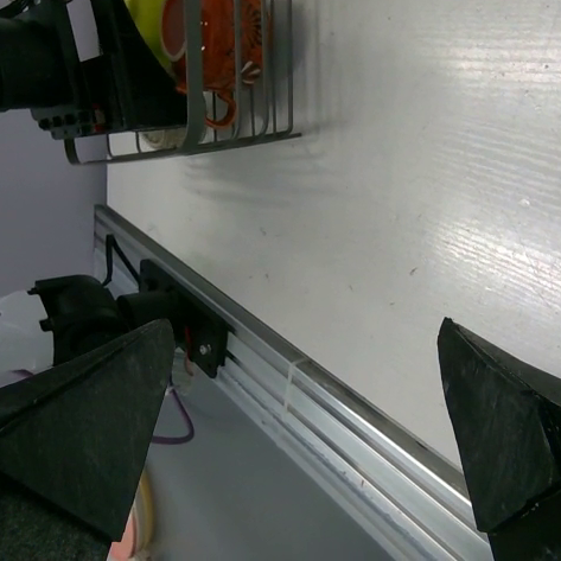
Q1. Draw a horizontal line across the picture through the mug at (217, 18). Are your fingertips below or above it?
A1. The fingertips appear below the mug at (217, 18) in the picture.

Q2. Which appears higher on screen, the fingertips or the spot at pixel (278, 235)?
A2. The spot at pixel (278, 235) is higher in the camera image.

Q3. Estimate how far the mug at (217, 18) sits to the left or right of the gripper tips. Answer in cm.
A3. About 7 centimetres to the left, I think.

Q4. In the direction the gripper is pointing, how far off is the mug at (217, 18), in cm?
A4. Close to 25 centimetres.

